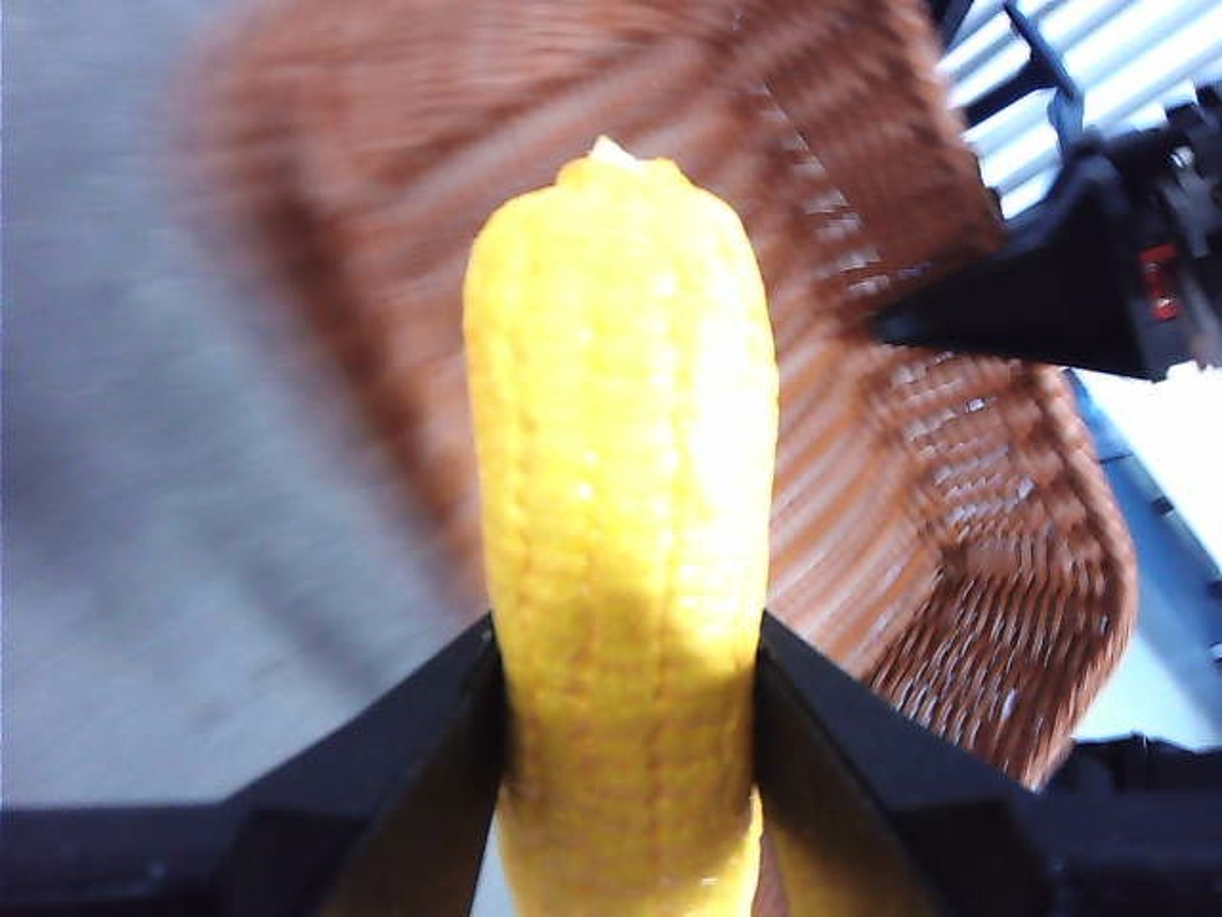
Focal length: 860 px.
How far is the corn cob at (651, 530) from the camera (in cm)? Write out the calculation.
Physical size ≈ 3.6 cm
Endpoints: (484, 543), (768, 522)
Apparent size = √((768 - 484)² + (543 - 522)²) = 285 px
Distance = focal length × physical size / apparent size = 860 × 3.6 / 285 = 10.9 cm
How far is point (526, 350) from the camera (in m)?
0.096
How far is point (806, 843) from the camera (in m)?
0.103
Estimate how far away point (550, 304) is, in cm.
9.5
